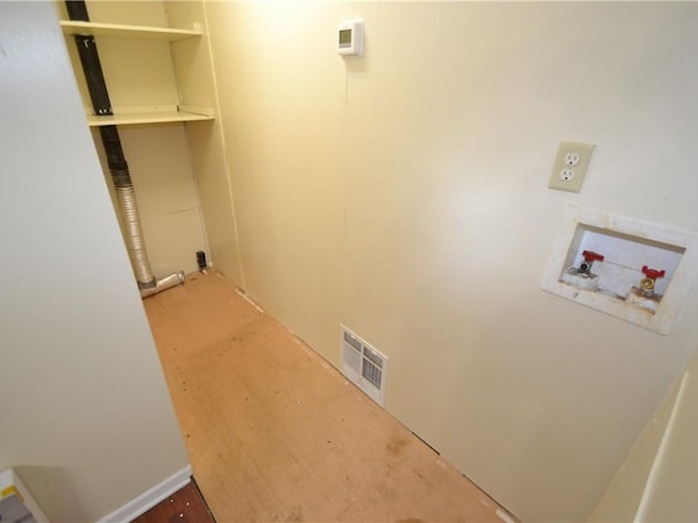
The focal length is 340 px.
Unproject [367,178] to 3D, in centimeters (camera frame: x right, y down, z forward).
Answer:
(7, -35, 143)

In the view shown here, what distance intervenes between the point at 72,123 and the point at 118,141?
1796mm

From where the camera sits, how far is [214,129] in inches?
91.5

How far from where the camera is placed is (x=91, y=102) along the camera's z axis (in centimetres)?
213

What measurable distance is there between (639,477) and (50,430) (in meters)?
1.52

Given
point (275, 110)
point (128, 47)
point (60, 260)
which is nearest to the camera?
point (60, 260)

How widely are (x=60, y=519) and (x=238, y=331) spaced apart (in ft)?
4.32

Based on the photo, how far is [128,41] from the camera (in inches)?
87.3

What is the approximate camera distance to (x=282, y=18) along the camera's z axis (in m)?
1.53

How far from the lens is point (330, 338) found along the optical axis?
79.0 inches

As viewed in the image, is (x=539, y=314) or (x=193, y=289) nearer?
(x=539, y=314)

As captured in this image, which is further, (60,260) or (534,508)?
(534,508)

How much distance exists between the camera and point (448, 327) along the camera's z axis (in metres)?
1.34

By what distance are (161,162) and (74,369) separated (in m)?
2.05

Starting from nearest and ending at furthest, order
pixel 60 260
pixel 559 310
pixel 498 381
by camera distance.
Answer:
pixel 60 260 < pixel 559 310 < pixel 498 381

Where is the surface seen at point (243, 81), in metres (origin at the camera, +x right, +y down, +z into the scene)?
(-0.59, -1.00, 1.89)

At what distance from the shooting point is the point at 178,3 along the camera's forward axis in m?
2.19

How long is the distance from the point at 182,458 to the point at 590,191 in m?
1.70

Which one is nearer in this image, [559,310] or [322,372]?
[559,310]

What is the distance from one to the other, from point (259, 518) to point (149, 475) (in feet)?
1.51

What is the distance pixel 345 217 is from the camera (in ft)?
5.27

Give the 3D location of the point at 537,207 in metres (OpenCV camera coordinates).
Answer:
(0.53, -0.15, 0.99)

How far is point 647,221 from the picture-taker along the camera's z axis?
838 millimetres
